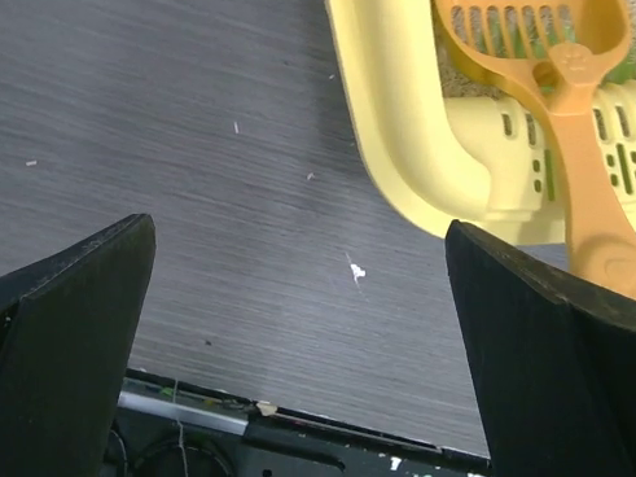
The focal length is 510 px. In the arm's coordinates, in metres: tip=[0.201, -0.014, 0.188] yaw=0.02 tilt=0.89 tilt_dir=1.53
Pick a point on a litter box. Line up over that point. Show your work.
Litter box: at (448, 160)
Spot straight below the gripper: (281, 195)
Offset right in the picture ~ 0.071 m
Offset up in the picture ~ 0.023 m
Picture right, in the arm's axes = (cos(yaw), sin(yaw)) = (cos(0.02), sin(0.02)) = (1.000, 0.020)
Picture up, in the arm's axes = (-sin(yaw), cos(yaw)) = (-0.020, 1.000)
Move = offset right * picture right + offset up * picture up = 0.071 * (1.000, 0.020) + 0.023 * (-0.020, 1.000) = (0.071, 0.024) m
New position = tip + move = (0.201, -0.014) + (0.071, 0.024) = (0.272, 0.010) m
Distance to move = sqrt(0.071**2 + 0.024**2) = 0.075 m
Lined up before moving (within 0.02 m)? 0.075 >= 0.02, so no
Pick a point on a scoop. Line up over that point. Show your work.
Scoop: at (531, 11)
Spot straight below the gripper: (281, 195)
Offset right in the picture ~ 0.152 m
Offset up in the picture ~ 0.117 m
Picture right, in the arm's axes = (cos(yaw), sin(yaw)) = (cos(0.02), sin(0.02)) = (1.000, 0.020)
Picture up, in the arm's axes = (-sin(yaw), cos(yaw)) = (-0.020, 1.000)
Move = offset right * picture right + offset up * picture up = 0.152 * (1.000, 0.020) + 0.117 * (-0.020, 1.000) = (0.150, 0.120) m
New position = tip + move = (0.201, -0.014) + (0.150, 0.120) = (0.351, 0.106) m
Distance to move = sqrt(0.150**2 + 0.120**2) = 0.192 m
Lined up before moving (within 0.02 m)? 0.192 >= 0.02, so no
